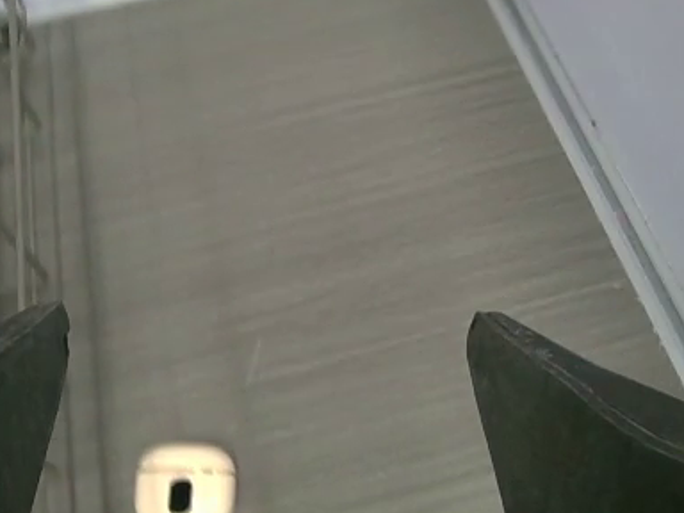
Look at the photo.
front-most of point 326,497, point 136,237:
point 326,497
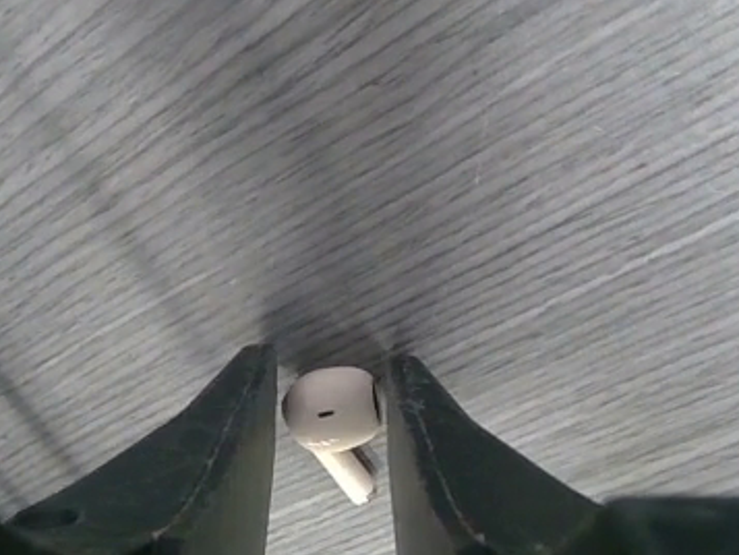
front-most of point 508,466, point 394,15:
point 508,466
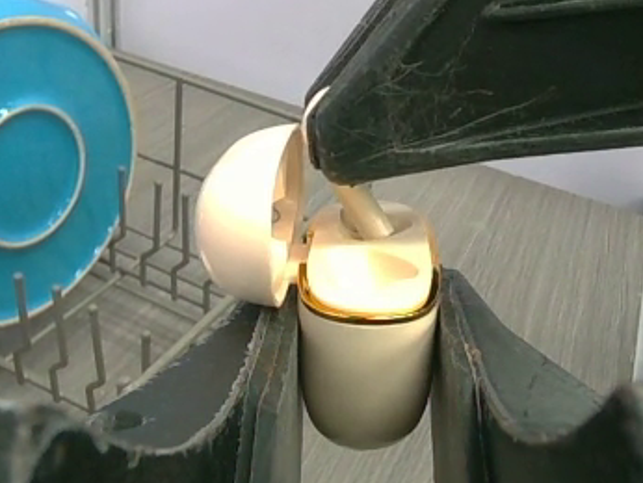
front-most of point 619,171, point 333,461:
point 333,461
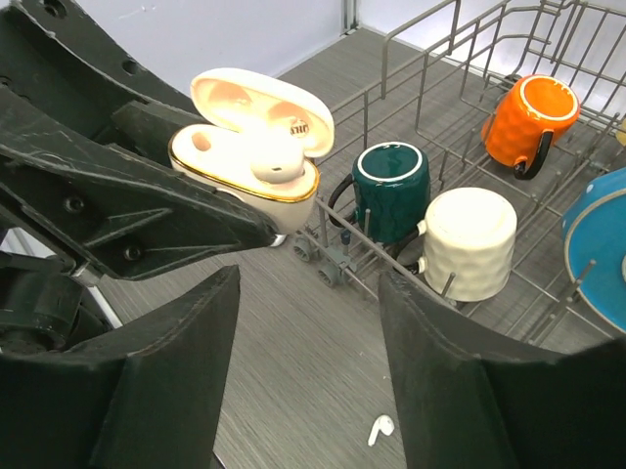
front-most of point 418,417, point 95,83:
point 418,417
